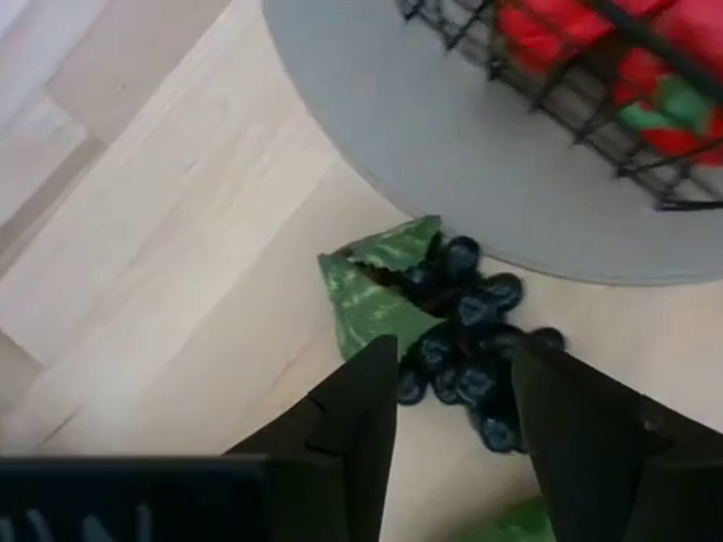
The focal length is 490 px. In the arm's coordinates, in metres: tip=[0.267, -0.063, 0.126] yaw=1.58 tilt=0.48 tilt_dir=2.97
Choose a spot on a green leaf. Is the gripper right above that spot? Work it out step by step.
Green leaf: pixel (375, 313)
Spot straight below the gripper: (409, 349)
Offset right in the picture ≈ -0.015 m
Offset up in the picture ≈ 0.014 m
Picture right, in the arm's axes = (cos(yaw), sin(yaw)) = (cos(1.58), sin(1.58)) = (-0.009, 1.000)
Picture up, in the arm's axes = (-sin(yaw), cos(yaw)) = (-1.000, -0.009)
Move = offset right * picture right + offset up * picture up = -0.015 * (-0.009, 1.000) + 0.014 * (-1.000, -0.009) = (-0.014, -0.015) m
Target = tip + move = (0.267, -0.063) + (-0.014, -0.015) = (0.253, -0.078) m
Distance to move = sqrt((-0.014)^2 + (-0.015)^2) = 0.021 m
Lined up (within 0.02 m)? 0.021 >= 0.02, so no
